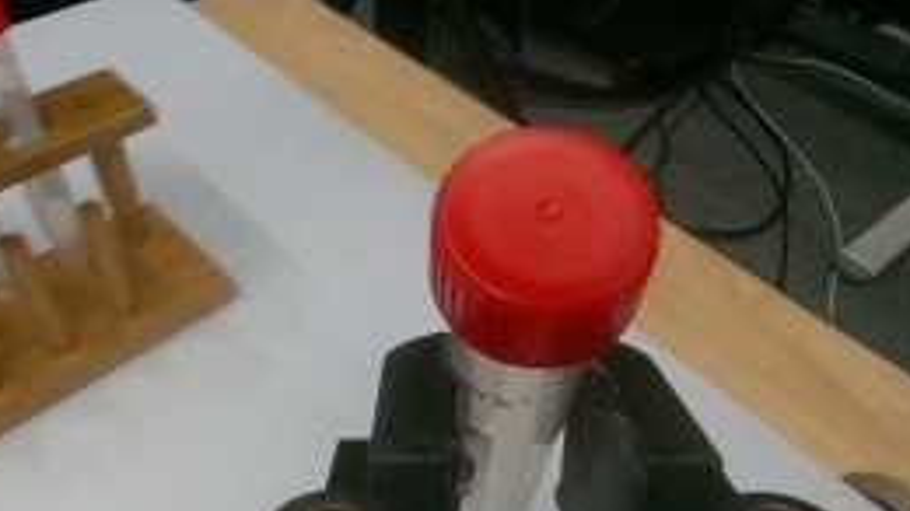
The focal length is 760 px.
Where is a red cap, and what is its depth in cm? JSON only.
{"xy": [544, 208], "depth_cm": 6.1}
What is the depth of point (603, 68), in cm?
156.6
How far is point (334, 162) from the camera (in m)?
0.41
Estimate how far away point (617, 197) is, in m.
0.06
